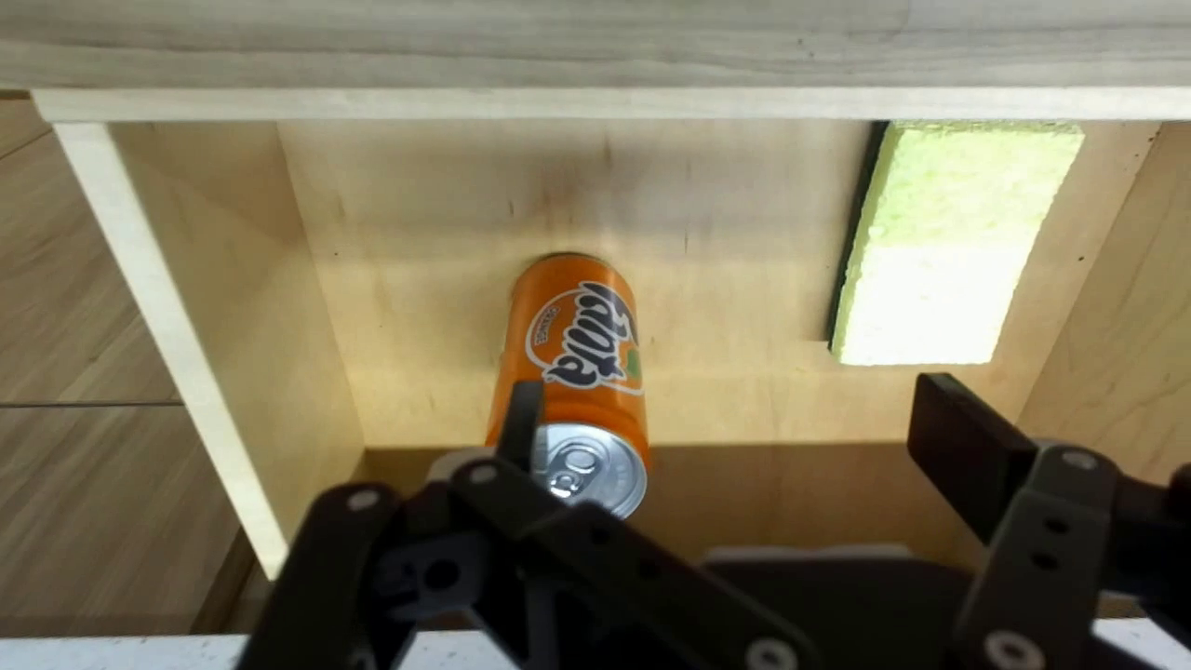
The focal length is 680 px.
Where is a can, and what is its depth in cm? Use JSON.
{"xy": [572, 342], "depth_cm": 24.0}
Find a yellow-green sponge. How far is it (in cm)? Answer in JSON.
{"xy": [965, 184], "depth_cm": 25.5}
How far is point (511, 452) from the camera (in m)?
0.124
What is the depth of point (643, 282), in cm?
30.1
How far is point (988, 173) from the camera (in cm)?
25.2
